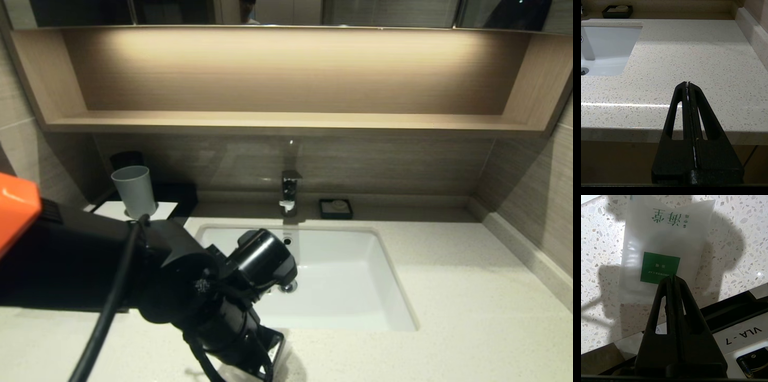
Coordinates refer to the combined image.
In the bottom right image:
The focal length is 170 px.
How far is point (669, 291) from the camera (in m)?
0.115
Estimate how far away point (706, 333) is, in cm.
8.5
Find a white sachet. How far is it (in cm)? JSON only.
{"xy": [663, 244], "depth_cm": 12.9}
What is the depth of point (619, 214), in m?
0.132
